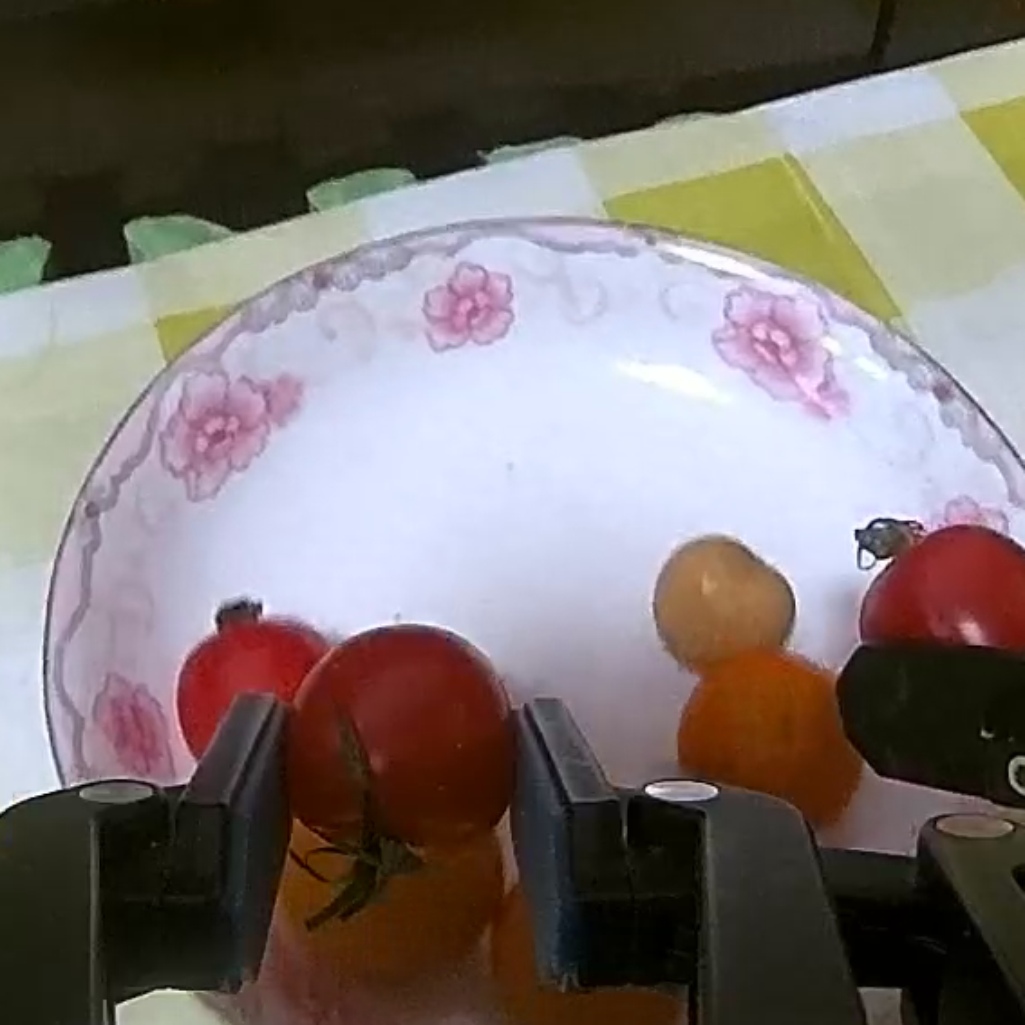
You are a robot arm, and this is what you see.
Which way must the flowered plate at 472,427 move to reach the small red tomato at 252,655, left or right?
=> left
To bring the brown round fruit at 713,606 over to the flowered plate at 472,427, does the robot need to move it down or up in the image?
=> up
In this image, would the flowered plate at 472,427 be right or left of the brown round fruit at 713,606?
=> left
